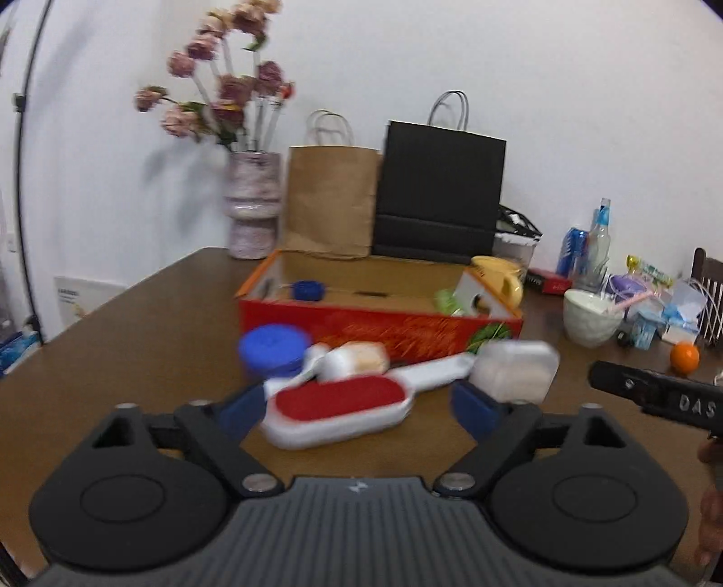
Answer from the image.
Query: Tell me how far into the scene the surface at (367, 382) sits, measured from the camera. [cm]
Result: around 29.9 centimeters
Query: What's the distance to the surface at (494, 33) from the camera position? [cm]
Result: around 57.8 centimeters
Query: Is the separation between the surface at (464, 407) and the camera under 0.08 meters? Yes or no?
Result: no
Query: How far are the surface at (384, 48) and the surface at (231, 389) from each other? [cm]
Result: around 76.8 centimeters
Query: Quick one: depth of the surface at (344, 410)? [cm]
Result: around 26.1 centimeters
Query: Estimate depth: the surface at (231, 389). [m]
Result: around 0.308 meters
